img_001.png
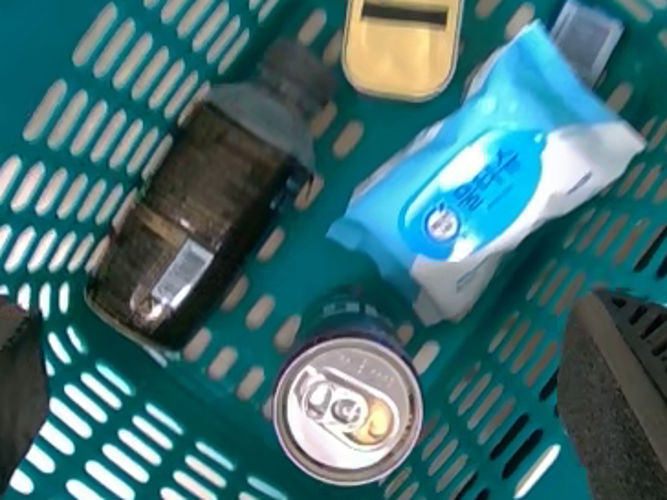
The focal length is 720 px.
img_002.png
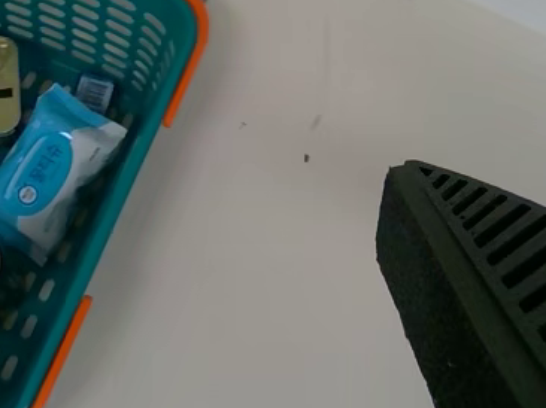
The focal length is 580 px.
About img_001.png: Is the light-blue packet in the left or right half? Right.
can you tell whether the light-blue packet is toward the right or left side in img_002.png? Left.
